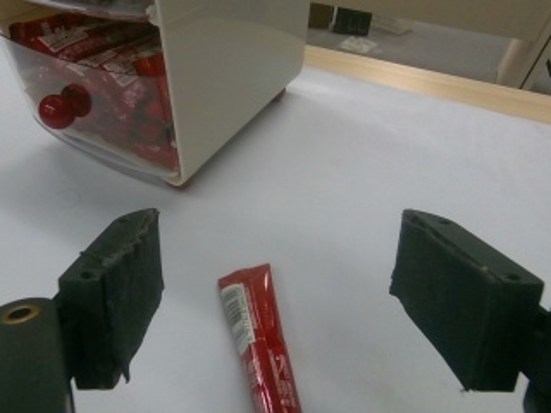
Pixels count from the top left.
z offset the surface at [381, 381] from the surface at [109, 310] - 3.6 inches
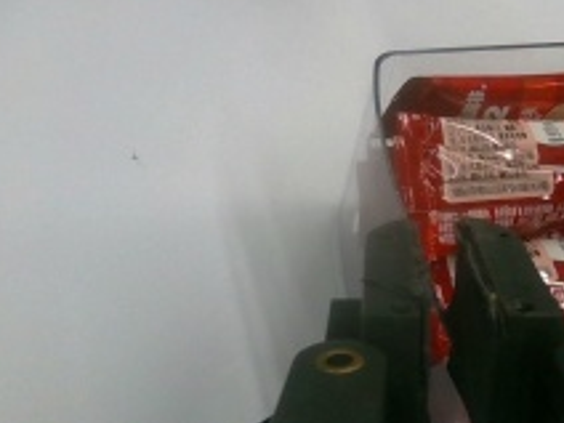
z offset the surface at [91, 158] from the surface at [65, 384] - 1.5 inches
